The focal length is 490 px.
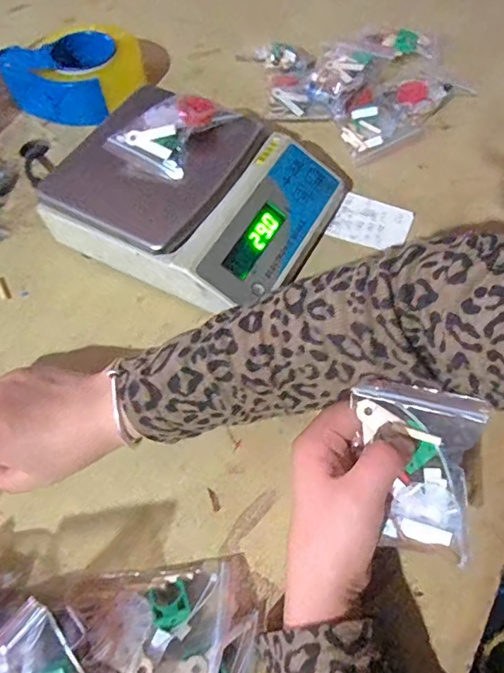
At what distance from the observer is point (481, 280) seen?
0.826 ft

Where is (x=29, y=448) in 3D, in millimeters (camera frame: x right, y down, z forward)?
(-151, 76, 332)

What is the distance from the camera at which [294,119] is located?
57.2 centimetres

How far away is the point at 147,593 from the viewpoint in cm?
33.0

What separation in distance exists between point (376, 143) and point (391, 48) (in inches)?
6.58

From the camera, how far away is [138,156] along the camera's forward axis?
441 mm

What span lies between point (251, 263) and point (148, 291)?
106 mm

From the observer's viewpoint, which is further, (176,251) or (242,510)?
(176,251)

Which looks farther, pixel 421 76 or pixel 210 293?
pixel 421 76

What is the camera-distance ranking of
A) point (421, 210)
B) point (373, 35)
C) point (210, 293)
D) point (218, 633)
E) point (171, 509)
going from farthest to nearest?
point (373, 35) → point (421, 210) → point (210, 293) → point (171, 509) → point (218, 633)

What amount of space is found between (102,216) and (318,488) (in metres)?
0.292

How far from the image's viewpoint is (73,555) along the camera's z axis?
1.173ft

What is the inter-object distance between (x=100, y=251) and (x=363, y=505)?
33.2 centimetres

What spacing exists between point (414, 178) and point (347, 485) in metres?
0.379

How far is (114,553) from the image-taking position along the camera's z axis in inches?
14.01

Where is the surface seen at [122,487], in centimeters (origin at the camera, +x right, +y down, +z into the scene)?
(-10.1, 11.8, 38.3)

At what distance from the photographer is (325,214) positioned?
0.476 meters

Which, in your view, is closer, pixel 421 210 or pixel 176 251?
pixel 176 251

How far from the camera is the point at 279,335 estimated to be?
0.306 m

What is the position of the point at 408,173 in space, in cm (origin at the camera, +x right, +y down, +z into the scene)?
(17.1, -17.8, 53.1)

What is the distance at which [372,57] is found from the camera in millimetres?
590

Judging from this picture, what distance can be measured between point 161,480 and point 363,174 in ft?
1.239

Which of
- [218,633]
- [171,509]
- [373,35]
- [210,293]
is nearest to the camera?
[218,633]
